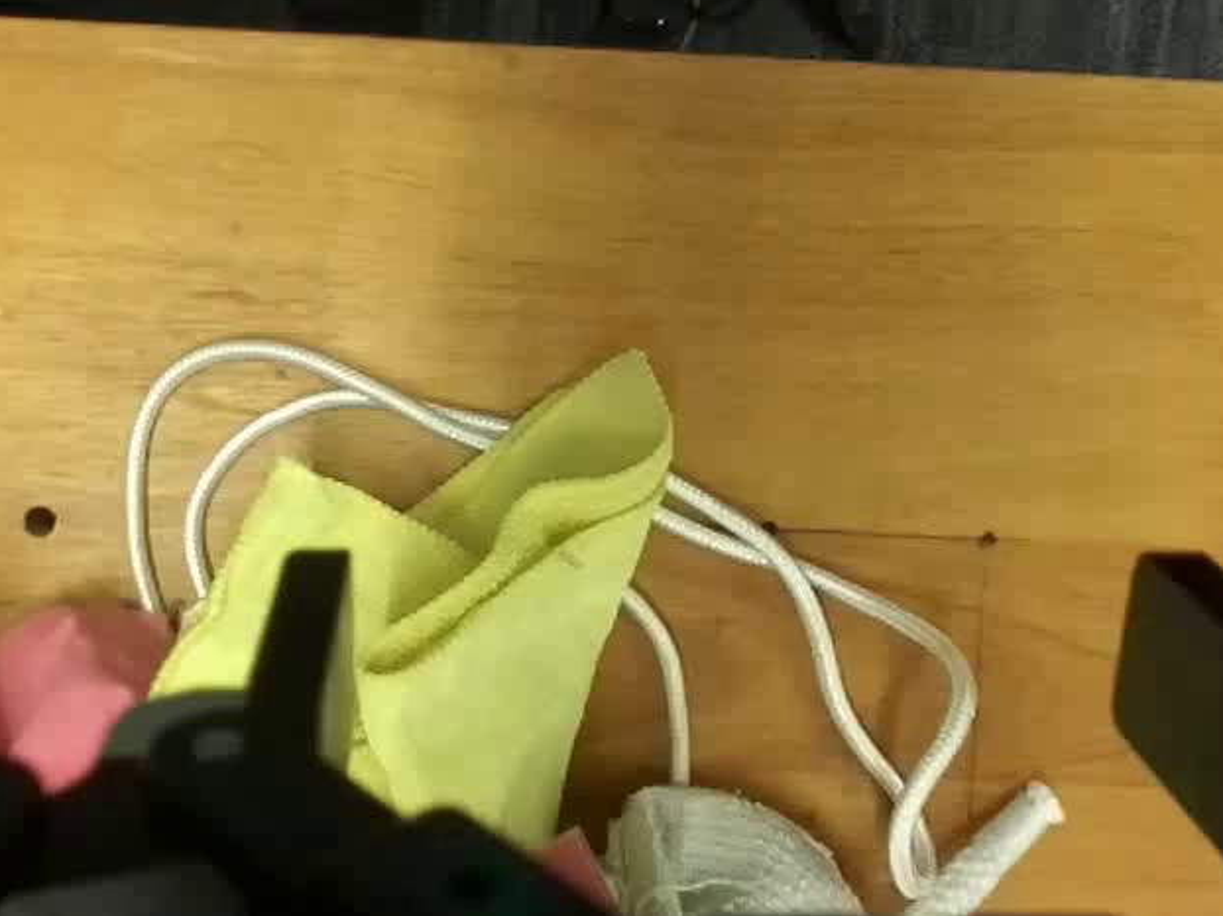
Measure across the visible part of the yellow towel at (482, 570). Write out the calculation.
True span ≈ 10.2 cm
Edge pixels: (258, 499), (614, 612)
Apparent span = sqrt((614 - 258)^2 + (612 - 499)^2) = 374 px
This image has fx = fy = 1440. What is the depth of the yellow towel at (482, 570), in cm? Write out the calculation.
Depth = focal length * true span / apparent span = 1440 * 10.2 / 374 = 39.3 cm
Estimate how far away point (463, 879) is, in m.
0.091
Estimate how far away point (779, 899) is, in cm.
41.4
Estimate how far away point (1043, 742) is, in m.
0.445
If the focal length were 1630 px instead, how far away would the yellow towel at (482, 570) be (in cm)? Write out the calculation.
Depth = focal length * true span / apparent span = 1630 * 10.2 / 374 = 44.5 cm
